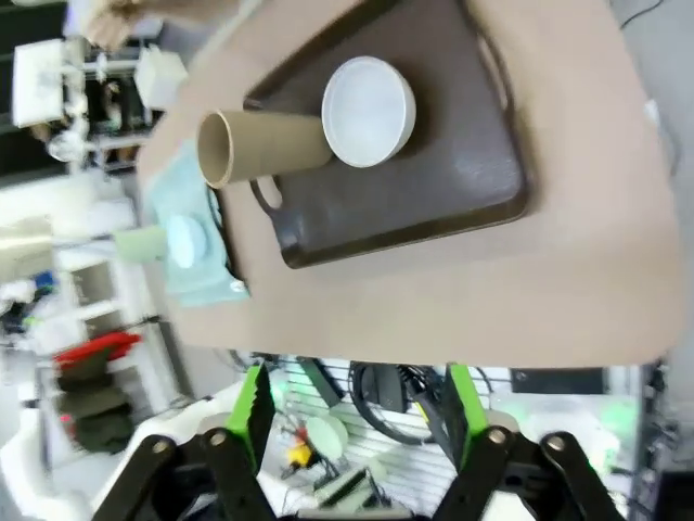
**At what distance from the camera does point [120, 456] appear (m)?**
about 3.323 m

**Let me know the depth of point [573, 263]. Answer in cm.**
about 33.7 cm

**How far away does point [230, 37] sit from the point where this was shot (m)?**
about 0.594 m

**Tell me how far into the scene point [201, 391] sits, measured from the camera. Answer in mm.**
about 3572 mm

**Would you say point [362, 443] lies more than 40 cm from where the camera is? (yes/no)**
yes

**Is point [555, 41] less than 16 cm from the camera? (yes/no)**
no

